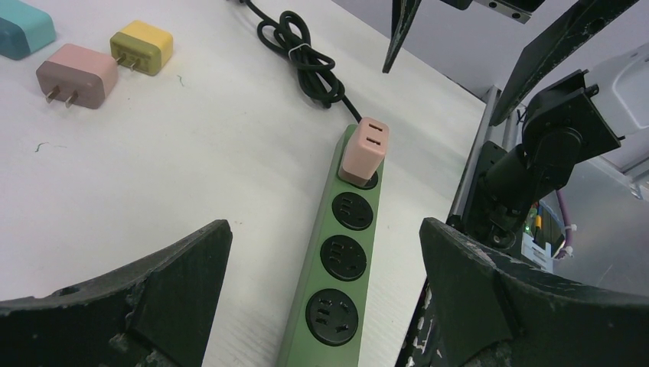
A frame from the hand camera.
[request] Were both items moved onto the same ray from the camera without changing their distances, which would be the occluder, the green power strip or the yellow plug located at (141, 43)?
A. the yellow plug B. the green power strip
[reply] B
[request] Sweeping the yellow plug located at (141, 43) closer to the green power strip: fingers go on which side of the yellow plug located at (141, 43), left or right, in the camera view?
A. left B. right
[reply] A
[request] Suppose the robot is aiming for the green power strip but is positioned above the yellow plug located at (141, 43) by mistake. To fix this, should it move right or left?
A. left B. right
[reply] B
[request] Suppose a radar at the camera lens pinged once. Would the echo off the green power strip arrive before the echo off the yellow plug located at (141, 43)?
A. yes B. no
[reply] A
